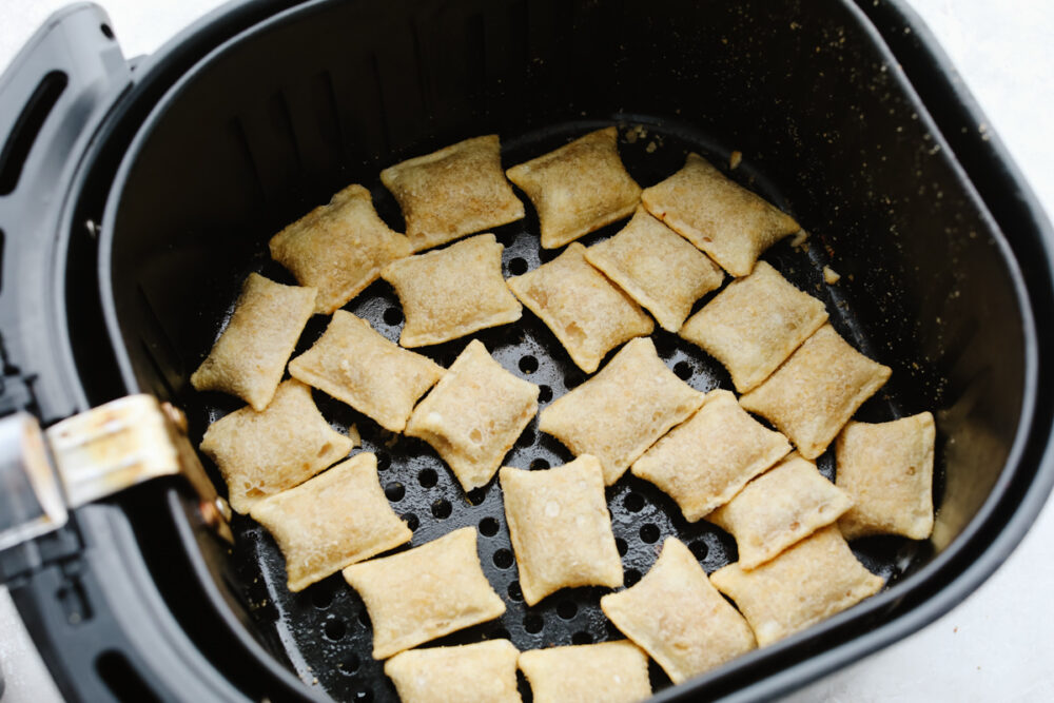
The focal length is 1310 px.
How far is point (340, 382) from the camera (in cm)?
35.7
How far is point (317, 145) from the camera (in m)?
0.361
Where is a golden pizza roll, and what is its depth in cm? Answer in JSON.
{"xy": [799, 586], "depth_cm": 33.8}
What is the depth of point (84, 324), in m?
0.293
